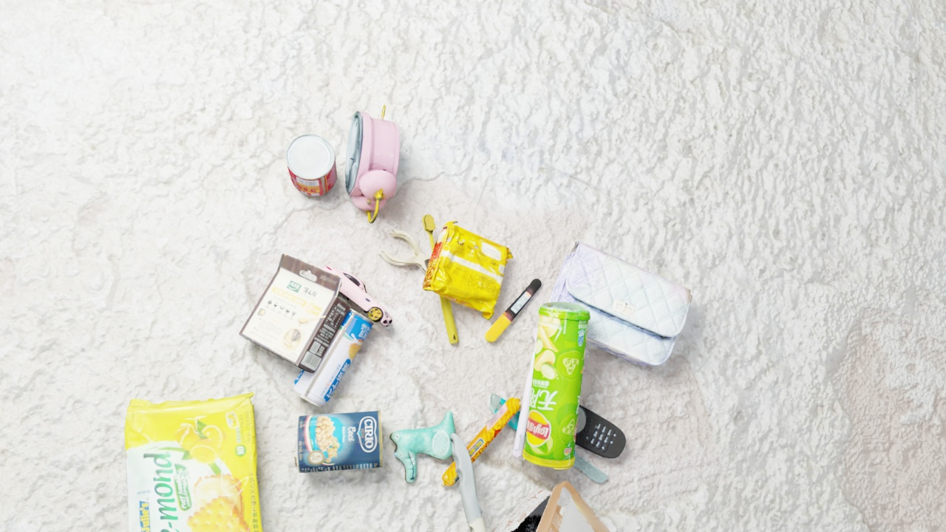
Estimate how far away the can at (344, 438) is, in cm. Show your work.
Edge pixels: (297, 441), (380, 441)
Real size across the line of sight ≈ 11.0 cm
Apparent size = 380 - 297 = 83 px
Focal length ≈ 680 px
Depth = focal length * real size / apparent size = 680 * 11.0 / 83 = 90.1 cm
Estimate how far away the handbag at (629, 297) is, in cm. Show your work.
Edge pixels: (556, 280), (679, 333)
Real size across the line of sight ≈ 19.8 cm
Apparent size = sqrt((679 - 556)^2 + (333 - 280)^2) = 134 px
Depth = focal length * real size / apparent size = 680 * 19.8 / 134 = 100.5 cm
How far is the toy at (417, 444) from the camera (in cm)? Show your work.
Edge pixels: (393, 453), (454, 430)
Real size across the line of sight ≈ 9.1 cm
Apparent size = sqrt((454 - 393)^2 + (453 - 430)^2) = 65 px
Depth = focal length * real size / apparent size = 680 * 9.1 / 65 = 95.2 cm
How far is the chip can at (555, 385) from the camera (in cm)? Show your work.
Edge pixels: (565, 302), (546, 467)
Real size across the line of sight ≈ 22.7 cm
Apparent size = sqrt((565 - 546)^2 + (467 - 302)^2) = 166 px
Depth = focal length * real size / apparent size = 680 * 22.7 / 166 = 93.0 cm
